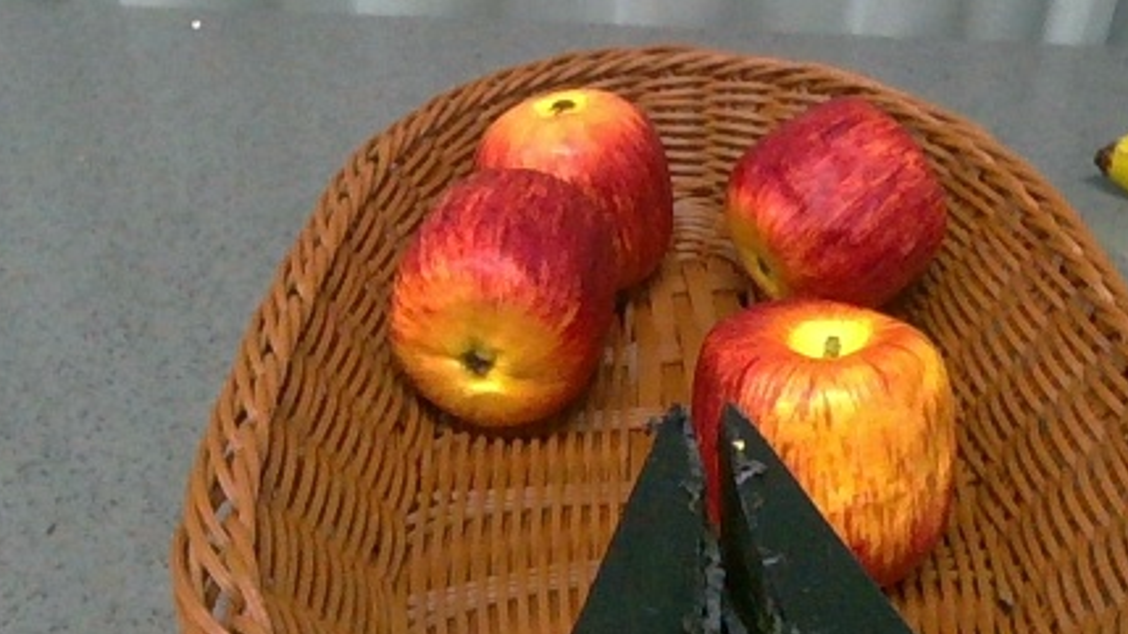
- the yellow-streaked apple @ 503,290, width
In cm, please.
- 6.2cm.
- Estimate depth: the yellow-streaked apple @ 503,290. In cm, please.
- 28.6cm.
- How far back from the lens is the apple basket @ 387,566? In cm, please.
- 26.8cm.
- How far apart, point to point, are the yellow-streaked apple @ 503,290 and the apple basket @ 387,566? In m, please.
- 0.077m.
